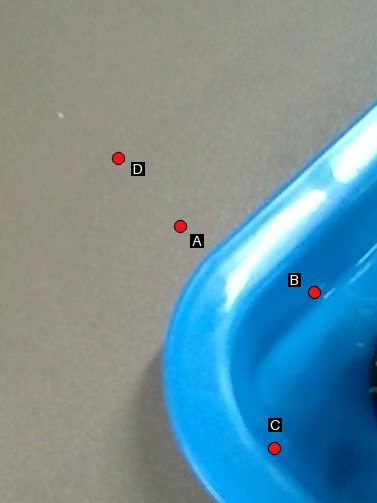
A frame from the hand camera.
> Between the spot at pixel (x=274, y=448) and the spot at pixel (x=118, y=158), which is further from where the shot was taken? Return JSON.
{"answer": "spot at pixel (x=118, y=158)"}
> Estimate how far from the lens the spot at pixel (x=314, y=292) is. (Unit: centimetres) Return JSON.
{"answer_cm": 15}
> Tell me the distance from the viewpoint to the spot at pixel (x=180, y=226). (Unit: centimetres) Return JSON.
{"answer_cm": 16}
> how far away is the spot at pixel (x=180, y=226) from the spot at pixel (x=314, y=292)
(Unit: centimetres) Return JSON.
{"answer_cm": 4}
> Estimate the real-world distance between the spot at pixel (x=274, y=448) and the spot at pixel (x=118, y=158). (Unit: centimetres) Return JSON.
{"answer_cm": 9}
